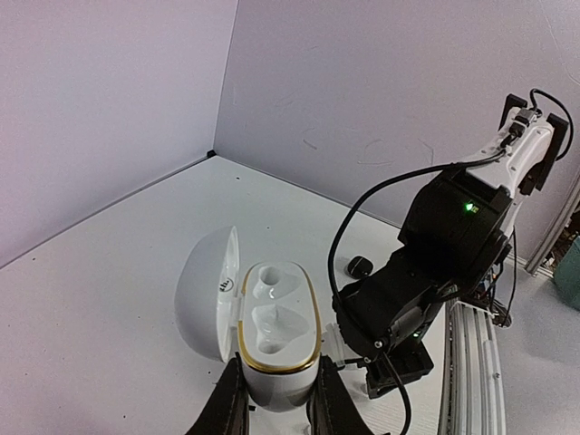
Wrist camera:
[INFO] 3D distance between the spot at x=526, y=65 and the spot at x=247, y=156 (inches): 32.3
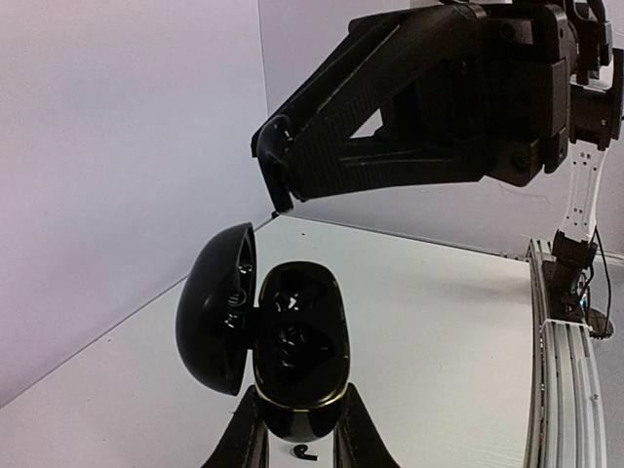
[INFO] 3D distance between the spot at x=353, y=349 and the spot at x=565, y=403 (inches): 13.5
